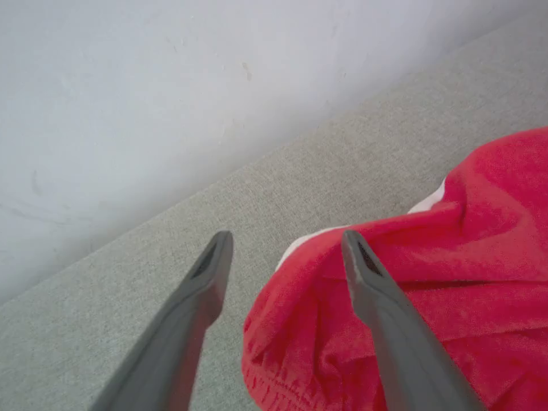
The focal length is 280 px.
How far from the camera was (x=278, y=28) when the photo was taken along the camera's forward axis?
0.26 m

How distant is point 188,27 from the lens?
227 millimetres

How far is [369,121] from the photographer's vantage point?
240 mm

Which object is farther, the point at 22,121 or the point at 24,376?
the point at 22,121

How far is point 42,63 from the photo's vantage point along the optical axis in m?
0.21

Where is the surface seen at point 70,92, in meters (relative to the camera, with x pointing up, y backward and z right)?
(0.091, -0.231, -0.163)

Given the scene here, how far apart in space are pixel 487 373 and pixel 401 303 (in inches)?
4.08

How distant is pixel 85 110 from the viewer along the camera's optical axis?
0.25m

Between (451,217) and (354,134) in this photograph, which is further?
(354,134)

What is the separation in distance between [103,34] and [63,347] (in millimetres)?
218

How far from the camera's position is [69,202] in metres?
0.31

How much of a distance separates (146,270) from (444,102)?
0.27 meters

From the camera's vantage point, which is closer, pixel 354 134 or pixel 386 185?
pixel 386 185

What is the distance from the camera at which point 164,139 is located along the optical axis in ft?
0.99

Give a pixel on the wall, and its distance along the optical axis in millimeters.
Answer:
[105, 85], 237 millimeters

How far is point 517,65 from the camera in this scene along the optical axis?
233 mm

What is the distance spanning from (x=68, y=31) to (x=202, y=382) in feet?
0.81

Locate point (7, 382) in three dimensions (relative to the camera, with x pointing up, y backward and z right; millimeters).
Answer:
(-112, -181, -169)
